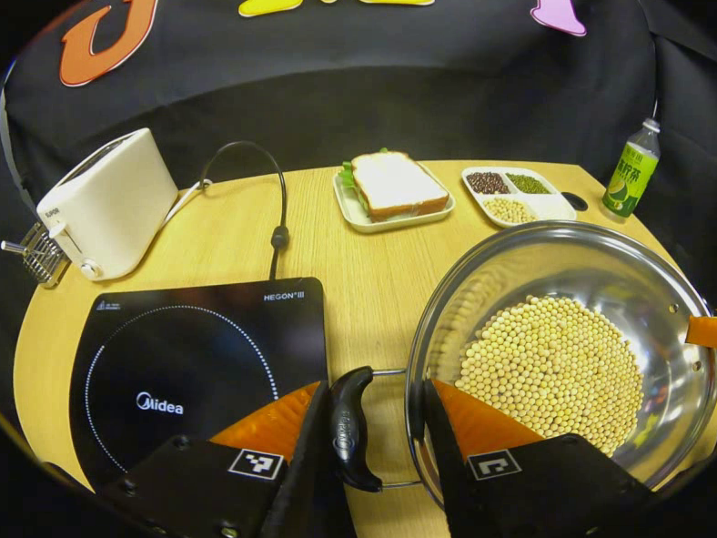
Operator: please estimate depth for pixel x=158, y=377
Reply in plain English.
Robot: Roughly 17.5 cm from the viewpoint.
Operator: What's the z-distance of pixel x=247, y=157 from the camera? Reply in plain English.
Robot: 52.6 cm, roughly.
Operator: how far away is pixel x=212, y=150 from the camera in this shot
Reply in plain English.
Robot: That's 49.9 cm.
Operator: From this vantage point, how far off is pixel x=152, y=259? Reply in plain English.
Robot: Approximately 34.2 cm.
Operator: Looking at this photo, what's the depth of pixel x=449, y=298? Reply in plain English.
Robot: Around 16.2 cm.
